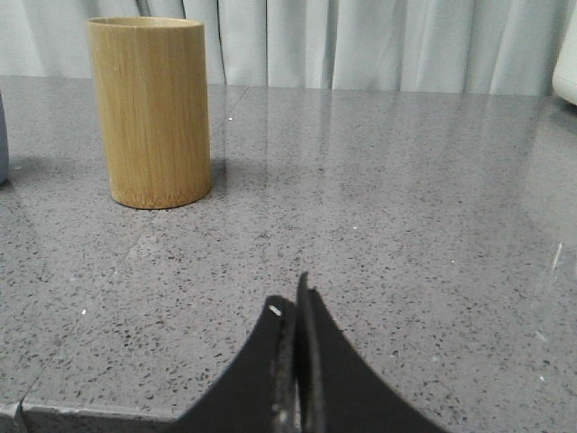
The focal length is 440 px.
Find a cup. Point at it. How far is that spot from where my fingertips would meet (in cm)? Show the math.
Where the fingertips would meet: at (297, 327), depth ≈ 11.7 cm
Cup: at (149, 63), depth ≈ 29.3 cm
Forward = object depth - fingertip depth = 29.3 - 11.7 = 17.6 cm
Right of the fingertips ≈ -9.3 cm
Down from the fingertips ≈ -12.5 cm
Distance = √(forward² + right² + down²) = √(17.6² + (-9.3)² + (-12.5)²) = 23.5 cm
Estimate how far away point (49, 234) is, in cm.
30.7
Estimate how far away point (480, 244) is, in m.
0.305
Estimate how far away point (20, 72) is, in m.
0.776
